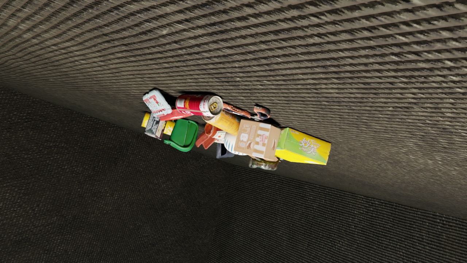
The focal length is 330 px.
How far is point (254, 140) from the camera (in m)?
0.895
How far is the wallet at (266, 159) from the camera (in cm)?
128.9
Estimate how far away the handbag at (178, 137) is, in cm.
135.7
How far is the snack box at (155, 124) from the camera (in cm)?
124.7
